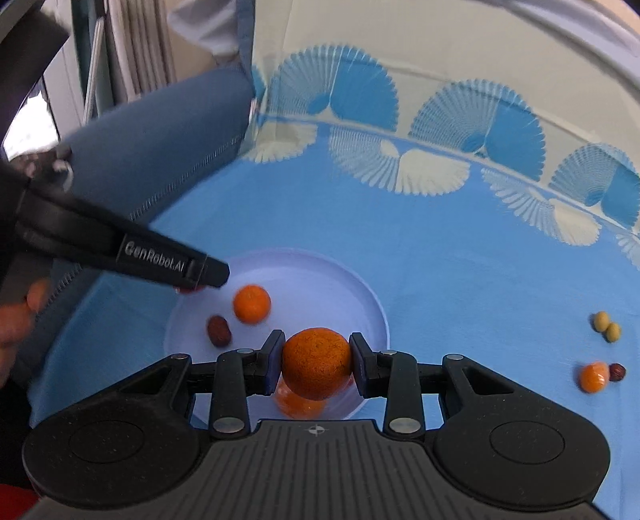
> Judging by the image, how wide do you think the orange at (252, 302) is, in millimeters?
36 mm
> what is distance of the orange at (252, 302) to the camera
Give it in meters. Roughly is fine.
0.27 m
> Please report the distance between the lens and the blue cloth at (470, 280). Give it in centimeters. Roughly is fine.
32 cm
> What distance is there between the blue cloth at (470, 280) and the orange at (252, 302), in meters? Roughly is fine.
0.25 m
